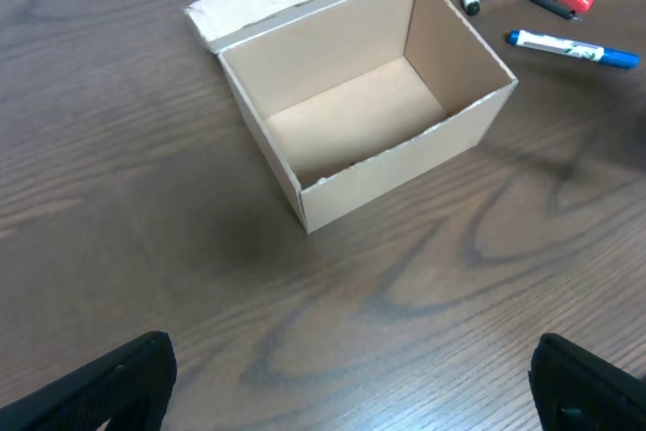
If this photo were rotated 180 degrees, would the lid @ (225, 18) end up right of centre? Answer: Yes
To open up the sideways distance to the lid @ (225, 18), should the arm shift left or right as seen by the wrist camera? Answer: Right
